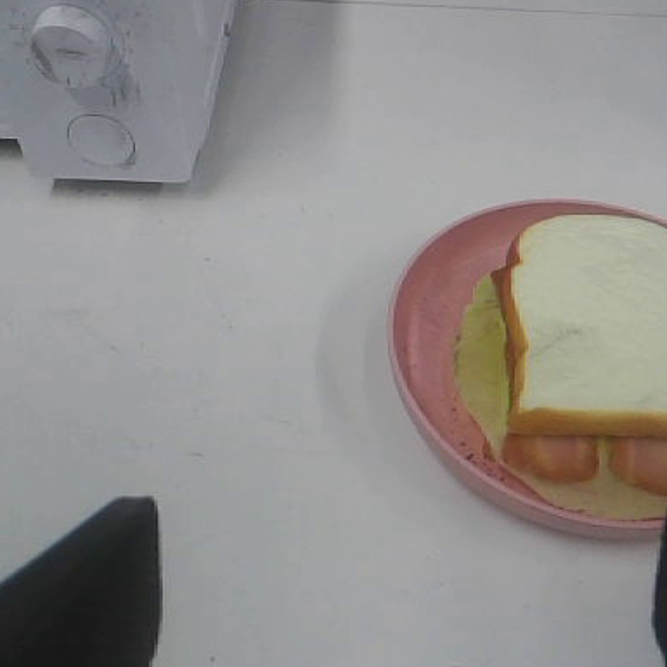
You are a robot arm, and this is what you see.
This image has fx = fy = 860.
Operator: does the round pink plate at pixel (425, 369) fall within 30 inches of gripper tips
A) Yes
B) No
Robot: A)
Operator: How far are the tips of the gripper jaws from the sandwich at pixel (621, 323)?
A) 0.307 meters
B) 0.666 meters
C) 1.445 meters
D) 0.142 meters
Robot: A)
